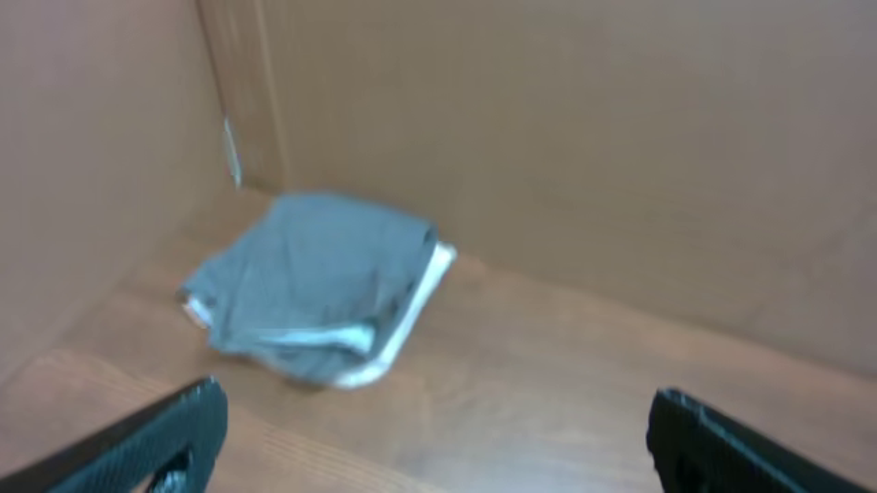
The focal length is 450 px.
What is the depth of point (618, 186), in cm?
60.7
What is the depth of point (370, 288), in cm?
57.2
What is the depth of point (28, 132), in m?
0.478
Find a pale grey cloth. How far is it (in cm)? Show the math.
Location: (318, 273)
Endpoints: (225, 250), (402, 313)
Span in pixels = √((402 - 225)² + (313 - 250)²) = 188 px
Real span ≈ 26.6 cm
Distance = focal length · real span / span in pixels = 450 · 26.6 / 188 = 63.7 cm
